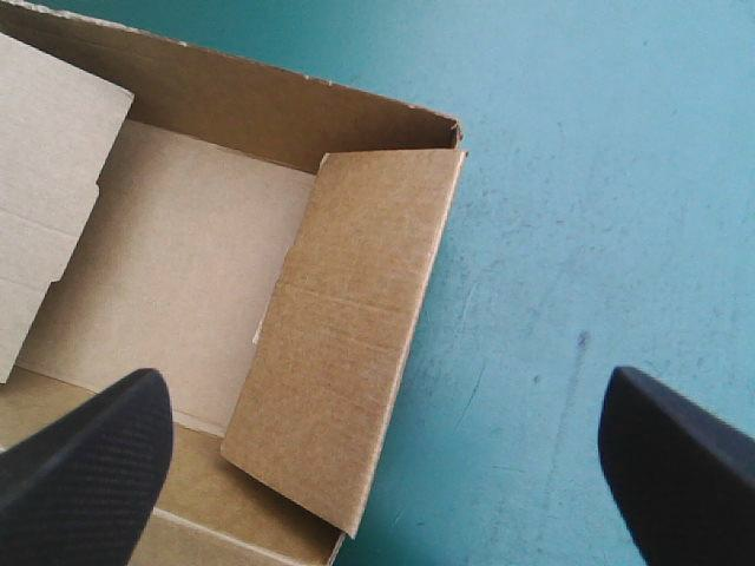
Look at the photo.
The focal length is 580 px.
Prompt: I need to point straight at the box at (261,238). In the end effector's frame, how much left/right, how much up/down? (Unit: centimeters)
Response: Left by 8 cm, down by 5 cm.

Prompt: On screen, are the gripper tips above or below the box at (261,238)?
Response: Below.

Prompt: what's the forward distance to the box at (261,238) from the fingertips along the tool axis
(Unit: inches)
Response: Approx. 10 in.

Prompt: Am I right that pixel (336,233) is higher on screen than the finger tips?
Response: Yes.

